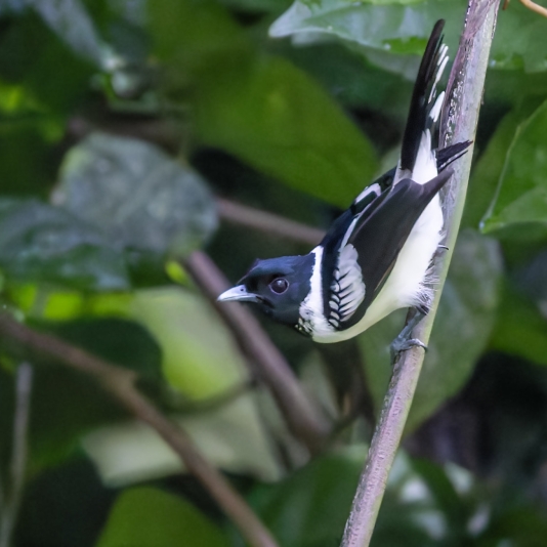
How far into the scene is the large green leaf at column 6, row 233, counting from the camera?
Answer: about 51.4 cm
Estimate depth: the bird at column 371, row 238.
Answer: about 34.9 cm
